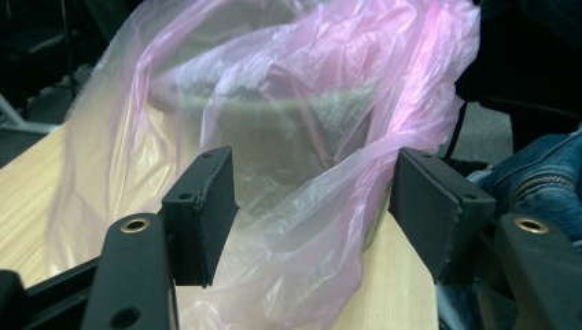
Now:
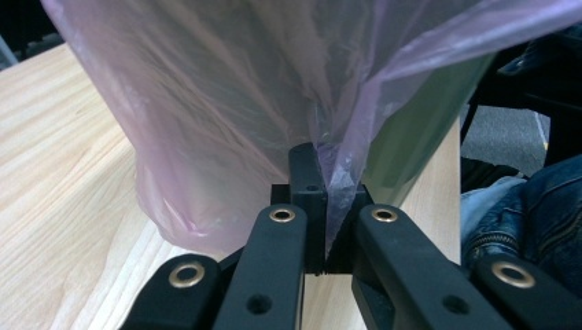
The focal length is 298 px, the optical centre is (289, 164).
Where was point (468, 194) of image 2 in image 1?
hidden
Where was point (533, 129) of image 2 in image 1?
hidden
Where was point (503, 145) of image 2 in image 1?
[488, 131]
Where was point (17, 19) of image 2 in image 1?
[15, 79]
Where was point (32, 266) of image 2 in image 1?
hidden
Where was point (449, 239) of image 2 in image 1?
hidden
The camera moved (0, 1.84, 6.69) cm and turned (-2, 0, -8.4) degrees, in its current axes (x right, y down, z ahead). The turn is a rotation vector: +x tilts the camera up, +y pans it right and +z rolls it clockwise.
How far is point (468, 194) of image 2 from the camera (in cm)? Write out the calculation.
Match in image 1: hidden, so can't triangulate
Depth by eye ≈ 33.7 cm
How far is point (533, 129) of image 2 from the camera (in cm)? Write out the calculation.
Match in image 1: hidden, so can't triangulate
Depth by eye ≈ 131.9 cm
